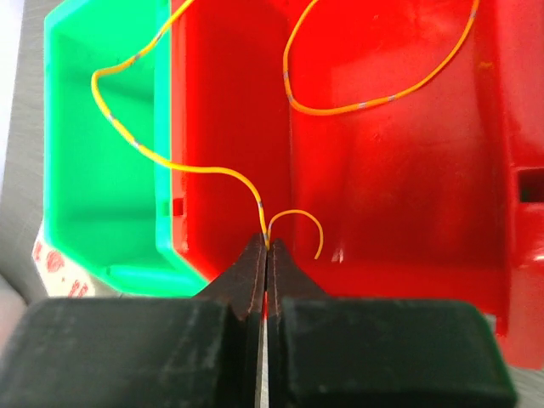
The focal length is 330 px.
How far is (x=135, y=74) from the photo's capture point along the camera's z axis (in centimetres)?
21.8

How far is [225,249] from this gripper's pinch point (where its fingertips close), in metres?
0.019

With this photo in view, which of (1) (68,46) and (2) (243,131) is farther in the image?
(1) (68,46)

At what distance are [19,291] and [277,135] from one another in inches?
16.74

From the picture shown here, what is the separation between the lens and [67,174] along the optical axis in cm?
19.8

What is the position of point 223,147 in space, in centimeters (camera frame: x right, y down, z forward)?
(-2.2, -2.5, 14.7)

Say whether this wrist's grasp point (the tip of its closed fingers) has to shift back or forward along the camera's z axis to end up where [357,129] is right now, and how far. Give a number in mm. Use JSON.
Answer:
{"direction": "forward", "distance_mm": 20}

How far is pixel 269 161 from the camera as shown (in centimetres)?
17.2

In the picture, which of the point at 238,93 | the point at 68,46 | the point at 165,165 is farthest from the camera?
the point at 68,46

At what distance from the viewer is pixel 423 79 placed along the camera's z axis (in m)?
0.152

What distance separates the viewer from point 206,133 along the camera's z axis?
139mm

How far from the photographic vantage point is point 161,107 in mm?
141

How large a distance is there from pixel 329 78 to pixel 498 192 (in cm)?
9.8

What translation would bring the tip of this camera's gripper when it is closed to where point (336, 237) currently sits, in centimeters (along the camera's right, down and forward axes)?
(3.6, 0.0, 2.5)

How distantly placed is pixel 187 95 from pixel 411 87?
0.335ft

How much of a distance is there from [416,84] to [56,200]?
20.5 cm

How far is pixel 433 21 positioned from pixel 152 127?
18.6 cm

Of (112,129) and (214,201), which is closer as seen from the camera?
(214,201)

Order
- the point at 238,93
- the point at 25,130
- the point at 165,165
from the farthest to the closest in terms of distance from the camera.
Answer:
the point at 25,130 > the point at 238,93 > the point at 165,165

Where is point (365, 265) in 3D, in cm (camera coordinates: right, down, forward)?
(4.5, 3.1, 16.4)

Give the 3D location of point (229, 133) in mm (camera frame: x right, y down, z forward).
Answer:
(-20, -31, 150)

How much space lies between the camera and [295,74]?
0.188 meters

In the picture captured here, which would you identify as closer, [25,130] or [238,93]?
[238,93]

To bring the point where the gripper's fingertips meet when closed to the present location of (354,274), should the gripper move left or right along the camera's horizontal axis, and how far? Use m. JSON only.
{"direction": "right", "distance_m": 0.042}

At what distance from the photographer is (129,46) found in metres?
0.192

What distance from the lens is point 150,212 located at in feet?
0.788

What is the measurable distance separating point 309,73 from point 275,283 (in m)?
0.133
